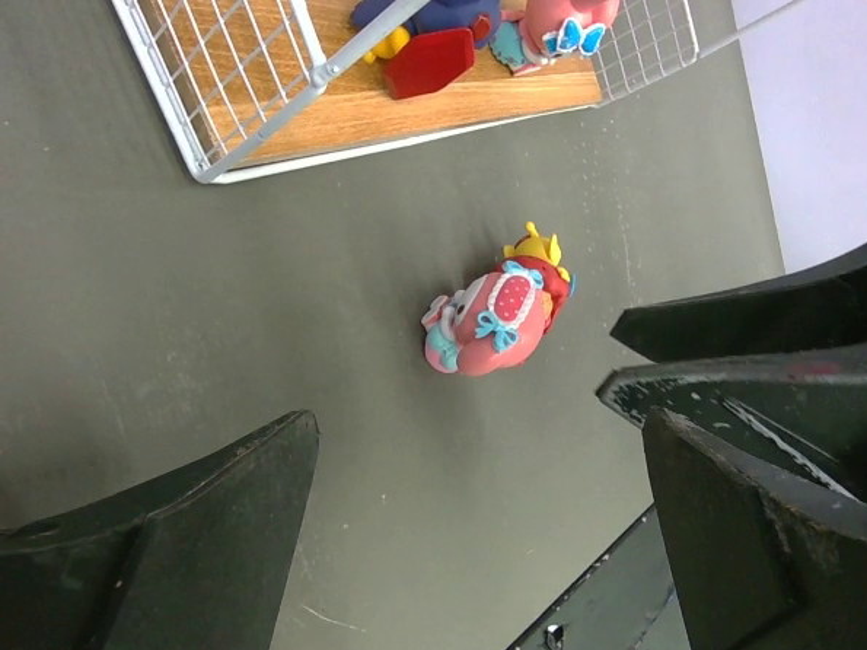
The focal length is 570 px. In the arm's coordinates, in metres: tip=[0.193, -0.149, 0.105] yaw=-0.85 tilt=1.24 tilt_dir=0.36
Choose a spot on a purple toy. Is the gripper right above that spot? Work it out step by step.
Purple toy: pixel (442, 21)
Going straight down, the gripper lands at: (297, 438)
Gap right in the picture: about 0.014 m
Gap up in the picture: about 0.155 m
Picture right, in the arm's axes = (cos(yaw), sin(yaw)) = (cos(-0.85), sin(-0.85)) = (0.660, -0.751)
Picture up, in the arm's axes = (-sin(yaw), cos(yaw)) = (0.751, 0.660)
Move = gap right * picture right + gap up * picture up = 0.014 * (0.660, -0.751) + 0.155 * (0.751, 0.660) = (0.126, 0.092) m
Goal = tip + move = (0.193, -0.149) + (0.126, 0.092) = (0.319, -0.057) m
Length of the move = sqrt(0.126^2 + 0.092^2) = 0.156 m
Lined up (within 0.02 m)? 0.156 >= 0.02, so no
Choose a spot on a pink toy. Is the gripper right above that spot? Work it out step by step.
Pink toy: pixel (484, 328)
Going straight down, the gripper lands at: (297, 438)
Gap right in the picture: about 0.054 m
Gap up in the picture: about 0.045 m
Picture right, in the arm's axes = (cos(yaw), sin(yaw)) = (cos(-0.85), sin(-0.85)) = (0.660, -0.751)
Picture up, in the arm's axes = (-sin(yaw), cos(yaw)) = (0.751, 0.660)
Move = gap right * picture right + gap up * picture up = 0.054 * (0.660, -0.751) + 0.045 * (0.751, 0.660) = (0.069, -0.011) m
Goal = tip + move = (0.193, -0.149) + (0.069, -0.011) = (0.262, -0.160) m
Length of the move = sqrt(0.069^2 + (-0.011)^2) = 0.070 m
Lined up (within 0.02 m)? 0.070 >= 0.02, so no
